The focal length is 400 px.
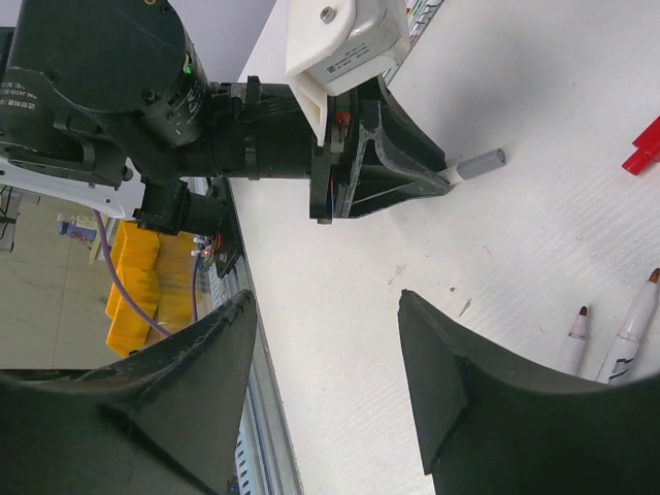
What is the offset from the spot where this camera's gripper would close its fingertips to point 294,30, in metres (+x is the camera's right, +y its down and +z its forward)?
(-0.014, -0.107, 0.012)

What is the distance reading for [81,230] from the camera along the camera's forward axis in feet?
7.370

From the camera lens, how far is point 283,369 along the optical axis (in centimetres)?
42.8

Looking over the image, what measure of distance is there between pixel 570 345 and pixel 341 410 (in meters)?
0.200

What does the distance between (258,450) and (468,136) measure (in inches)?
15.02

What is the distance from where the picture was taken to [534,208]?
24.3cm

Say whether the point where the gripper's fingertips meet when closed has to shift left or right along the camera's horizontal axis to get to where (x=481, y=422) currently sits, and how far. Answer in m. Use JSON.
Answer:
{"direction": "right", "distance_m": 0.027}

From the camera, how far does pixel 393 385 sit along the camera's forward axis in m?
0.305

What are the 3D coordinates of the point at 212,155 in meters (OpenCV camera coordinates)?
(-0.071, -0.057, 0.239)

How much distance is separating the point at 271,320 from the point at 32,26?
1.174ft

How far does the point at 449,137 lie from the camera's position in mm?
307

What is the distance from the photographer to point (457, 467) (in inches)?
3.19

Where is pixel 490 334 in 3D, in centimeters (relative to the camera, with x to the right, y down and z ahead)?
(9.9, 5.3, 25.0)

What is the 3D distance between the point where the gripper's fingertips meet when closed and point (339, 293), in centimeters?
22.9

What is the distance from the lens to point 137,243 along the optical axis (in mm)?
892

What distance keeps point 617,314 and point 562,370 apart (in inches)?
1.55

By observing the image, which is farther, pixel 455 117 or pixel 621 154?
pixel 455 117

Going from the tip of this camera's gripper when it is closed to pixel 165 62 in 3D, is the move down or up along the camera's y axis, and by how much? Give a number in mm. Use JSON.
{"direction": "up", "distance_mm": 98}

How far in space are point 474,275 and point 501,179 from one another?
0.066 metres

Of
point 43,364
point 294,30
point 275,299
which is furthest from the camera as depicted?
point 43,364

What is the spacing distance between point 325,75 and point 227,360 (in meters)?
0.126

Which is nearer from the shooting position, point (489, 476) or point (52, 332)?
point (489, 476)

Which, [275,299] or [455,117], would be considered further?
[275,299]

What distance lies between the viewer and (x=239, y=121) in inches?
8.95

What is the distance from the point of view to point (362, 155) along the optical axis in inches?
8.53

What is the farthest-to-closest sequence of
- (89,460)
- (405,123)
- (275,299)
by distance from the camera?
1. (275,299)
2. (405,123)
3. (89,460)

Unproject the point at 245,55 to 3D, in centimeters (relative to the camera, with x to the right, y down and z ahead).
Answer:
(-16.5, -37.6, 76.9)
